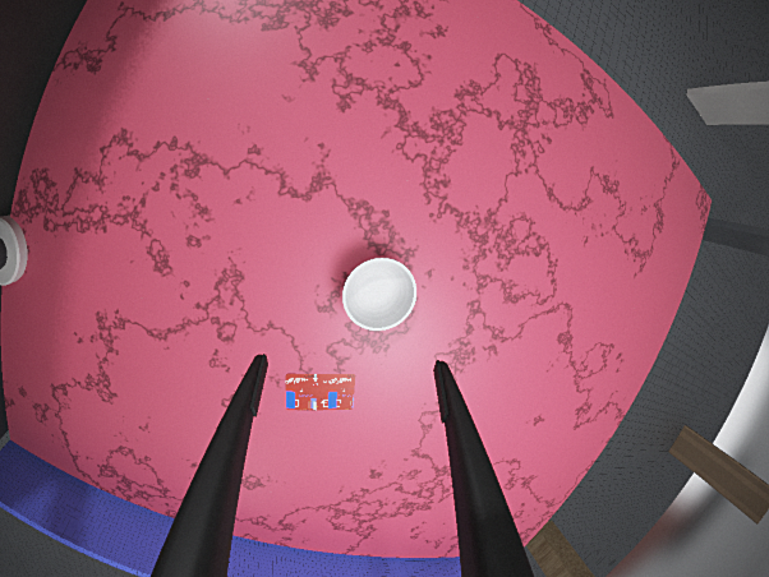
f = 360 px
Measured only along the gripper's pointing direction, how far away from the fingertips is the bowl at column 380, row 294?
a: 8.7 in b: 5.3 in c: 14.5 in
a
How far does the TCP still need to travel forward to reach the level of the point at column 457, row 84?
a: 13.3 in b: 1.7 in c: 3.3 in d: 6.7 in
a
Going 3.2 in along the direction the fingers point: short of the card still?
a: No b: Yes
b
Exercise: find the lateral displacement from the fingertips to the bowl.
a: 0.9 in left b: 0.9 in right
b
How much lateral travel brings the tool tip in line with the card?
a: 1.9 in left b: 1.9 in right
a
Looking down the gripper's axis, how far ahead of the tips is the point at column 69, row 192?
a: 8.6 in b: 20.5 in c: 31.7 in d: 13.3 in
a
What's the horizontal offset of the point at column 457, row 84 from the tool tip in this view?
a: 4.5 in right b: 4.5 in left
a
